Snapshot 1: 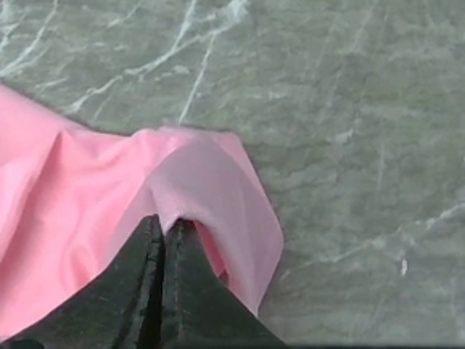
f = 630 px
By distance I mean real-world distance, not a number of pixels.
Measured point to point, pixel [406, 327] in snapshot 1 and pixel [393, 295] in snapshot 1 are 19 mm apart.
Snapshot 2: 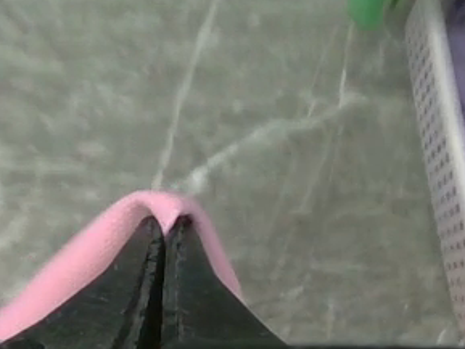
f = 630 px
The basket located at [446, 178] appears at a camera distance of 439 mm.
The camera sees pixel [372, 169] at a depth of 482 mm.
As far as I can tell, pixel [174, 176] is 451 mm from the camera.
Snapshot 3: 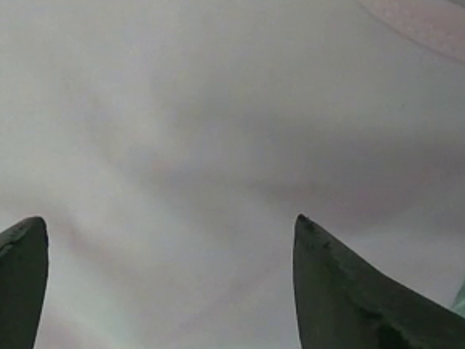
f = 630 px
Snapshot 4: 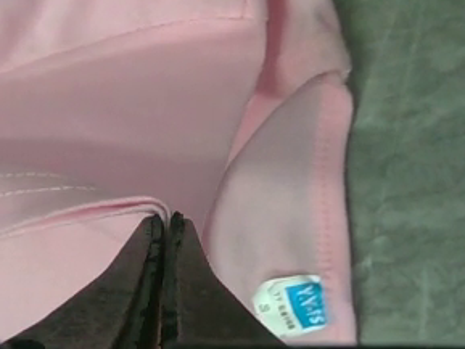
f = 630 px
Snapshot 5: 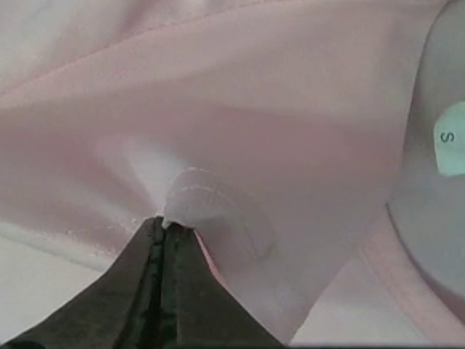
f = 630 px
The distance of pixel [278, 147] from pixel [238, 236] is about 35 mm.
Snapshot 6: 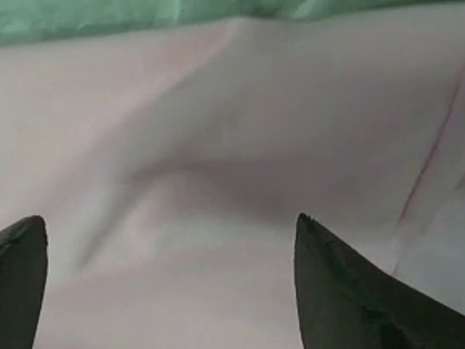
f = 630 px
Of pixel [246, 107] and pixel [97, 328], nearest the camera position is pixel [246, 107].
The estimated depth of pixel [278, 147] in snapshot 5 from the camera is 204 mm.
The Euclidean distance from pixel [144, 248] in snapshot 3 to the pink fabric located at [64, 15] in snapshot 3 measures 84 mm.
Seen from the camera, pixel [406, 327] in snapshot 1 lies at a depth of 371 mm.
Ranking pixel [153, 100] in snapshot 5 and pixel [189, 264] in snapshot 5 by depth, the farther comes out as pixel [153, 100] in snapshot 5.
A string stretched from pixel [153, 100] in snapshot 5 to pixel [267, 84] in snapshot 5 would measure 38 mm.
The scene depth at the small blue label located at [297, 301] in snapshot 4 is 254 mm.
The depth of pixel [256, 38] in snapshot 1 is 393 mm.
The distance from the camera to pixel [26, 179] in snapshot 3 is 217 mm.
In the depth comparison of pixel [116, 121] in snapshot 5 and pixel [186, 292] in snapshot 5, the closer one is pixel [186, 292] in snapshot 5.
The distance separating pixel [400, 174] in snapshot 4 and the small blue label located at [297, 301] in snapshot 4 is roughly 64 mm.
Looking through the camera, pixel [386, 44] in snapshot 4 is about 234 mm away.
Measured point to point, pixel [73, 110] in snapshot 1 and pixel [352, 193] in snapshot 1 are 172 mm apart.
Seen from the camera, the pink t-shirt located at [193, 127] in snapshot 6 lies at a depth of 191 mm.
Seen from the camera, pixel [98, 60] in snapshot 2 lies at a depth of 470 mm.
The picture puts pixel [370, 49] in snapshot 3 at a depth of 200 mm.
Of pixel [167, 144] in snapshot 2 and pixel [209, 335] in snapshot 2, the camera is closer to pixel [209, 335] in snapshot 2.
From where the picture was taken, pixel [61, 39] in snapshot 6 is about 189 mm away.
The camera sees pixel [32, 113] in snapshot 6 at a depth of 199 mm.
